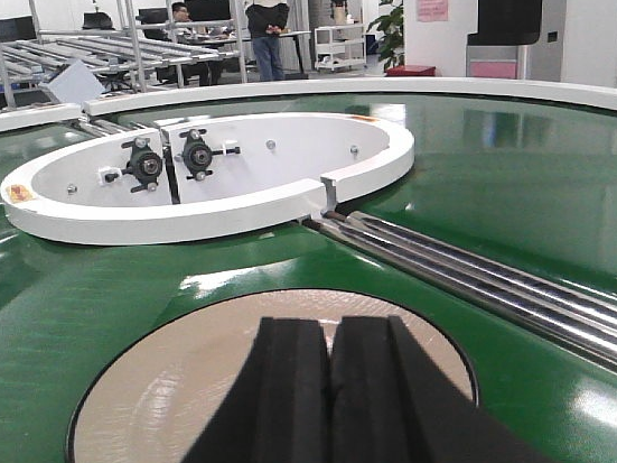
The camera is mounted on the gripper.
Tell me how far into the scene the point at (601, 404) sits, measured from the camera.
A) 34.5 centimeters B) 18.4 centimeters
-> A) 34.5 centimeters
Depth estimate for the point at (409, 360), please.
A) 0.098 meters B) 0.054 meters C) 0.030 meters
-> A) 0.098 meters
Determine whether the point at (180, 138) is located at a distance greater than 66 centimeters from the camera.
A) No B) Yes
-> B) Yes
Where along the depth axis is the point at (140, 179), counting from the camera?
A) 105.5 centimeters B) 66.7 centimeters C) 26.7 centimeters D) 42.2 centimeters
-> A) 105.5 centimeters
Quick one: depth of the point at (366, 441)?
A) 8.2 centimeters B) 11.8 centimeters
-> A) 8.2 centimeters
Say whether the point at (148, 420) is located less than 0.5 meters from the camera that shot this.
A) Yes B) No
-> A) Yes
